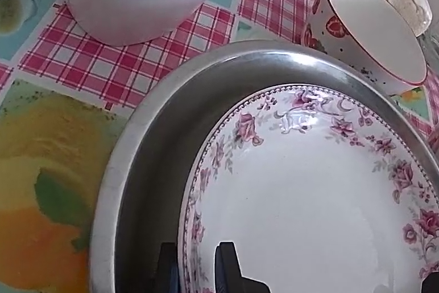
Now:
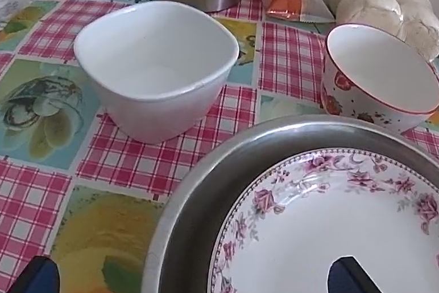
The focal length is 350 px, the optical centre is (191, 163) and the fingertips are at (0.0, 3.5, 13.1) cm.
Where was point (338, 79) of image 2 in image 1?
[331, 24]
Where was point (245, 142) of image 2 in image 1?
[230, 58]
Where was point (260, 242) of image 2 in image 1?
[233, 175]
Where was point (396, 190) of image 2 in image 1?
[375, 149]
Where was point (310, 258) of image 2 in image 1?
[281, 204]
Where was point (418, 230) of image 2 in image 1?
[389, 196]
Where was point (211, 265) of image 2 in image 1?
[186, 194]
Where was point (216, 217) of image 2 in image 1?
[188, 138]
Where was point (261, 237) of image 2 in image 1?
[235, 170]
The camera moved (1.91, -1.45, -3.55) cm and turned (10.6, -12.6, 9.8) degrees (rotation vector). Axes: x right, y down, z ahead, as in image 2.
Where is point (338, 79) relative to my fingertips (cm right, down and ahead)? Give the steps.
Match in image 1: (331, 24)
Lens distortion: significant, but it mostly cancels in the depth
With the camera's turn undone = (331, 24) rotated by (-10.6, 12.6, -9.8) degrees = (395, 55)
Parallax in x = 395 − 338 = 57 px
Pixels from centre = 395 − 191 = 204 px
Depth = (focal length × move right − pixels from centre × move ahead) / parallax = (350 × 1.91 − 204 × (-3.55)) / 57 = (668.5 − (-724.2)) / 57 = 1392.7 / 57 = 24.4 cm
Right of the camera ≈ 11.2 cm
Down from the camera ≈ -6.3 cm
From the fingertips = (right, down, depth) − fingertips = (11.2, -6.3, 24.4) − (0.0, 3.5, 13.1) = (11.2, -9.8, 11.3) cm
Between the fingers? no
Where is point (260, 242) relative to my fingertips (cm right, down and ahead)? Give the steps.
Match in image 1: (233, 175)
Lens distortion: small
With the camera's turn undone = (233, 175) rotated by (-10.6, 12.6, -9.8) degrees = (324, 228)
Parallax in x = 324 − 260 = 64 px
Pixels from centre = 324 − 191 = 133 px
Depth = (focal length × move right − pixels from centre × move ahead) / parallax = (350 × 1.91 − 133 × (-3.55)) / 64 = (668.5 − (-472.15)) / 64 = 1140.65 / 64 = 17.8 cm
Right of the camera ≈ 3.6 cm
Down from the camera ≈ 4.2 cm
From the fingertips = (right, down, depth) − fingertips = (3.6, 4.2, 17.8) − (0.0, 3.5, 13.1) = (3.6, 0.7, 4.7) cm
Between the fingers? no
